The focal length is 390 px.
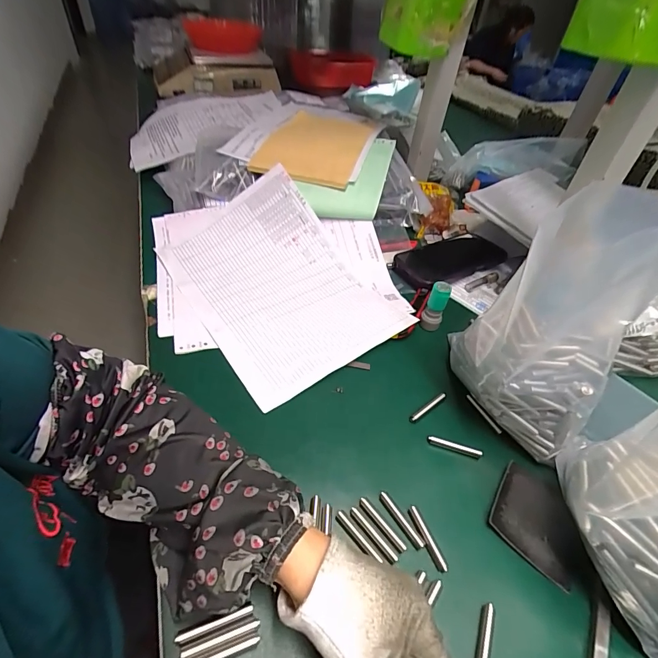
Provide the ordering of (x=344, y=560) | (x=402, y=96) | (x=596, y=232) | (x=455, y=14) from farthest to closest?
(x=402, y=96)
(x=455, y=14)
(x=596, y=232)
(x=344, y=560)

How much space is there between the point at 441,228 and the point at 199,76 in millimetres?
876

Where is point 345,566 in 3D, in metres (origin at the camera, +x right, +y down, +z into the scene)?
(0.010, 0.137, 0.223)

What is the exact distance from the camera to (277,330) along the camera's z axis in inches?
17.45

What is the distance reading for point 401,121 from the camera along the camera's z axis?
98.4 centimetres

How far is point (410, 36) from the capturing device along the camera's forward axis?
1.607 feet

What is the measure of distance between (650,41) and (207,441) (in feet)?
1.31

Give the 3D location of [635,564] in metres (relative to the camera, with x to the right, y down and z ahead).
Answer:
(0.187, 0.144, 0.236)

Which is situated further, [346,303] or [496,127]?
[496,127]

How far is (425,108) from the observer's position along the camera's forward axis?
22.76 inches

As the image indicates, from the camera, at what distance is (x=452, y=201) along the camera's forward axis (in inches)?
25.40

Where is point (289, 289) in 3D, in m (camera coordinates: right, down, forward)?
(-0.051, -0.051, 0.494)

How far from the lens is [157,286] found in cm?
47.5

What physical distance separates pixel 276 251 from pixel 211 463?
330 mm

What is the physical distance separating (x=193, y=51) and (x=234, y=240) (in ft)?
2.96

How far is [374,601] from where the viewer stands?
213 mm

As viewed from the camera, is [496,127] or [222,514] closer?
[222,514]

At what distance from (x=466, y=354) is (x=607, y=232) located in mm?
178

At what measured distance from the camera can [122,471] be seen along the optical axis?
26.4 centimetres

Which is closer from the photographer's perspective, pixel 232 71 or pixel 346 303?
pixel 346 303

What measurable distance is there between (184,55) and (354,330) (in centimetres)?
113.5

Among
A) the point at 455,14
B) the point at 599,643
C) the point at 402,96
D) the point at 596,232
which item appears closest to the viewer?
the point at 599,643

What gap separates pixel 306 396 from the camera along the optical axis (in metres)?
0.38
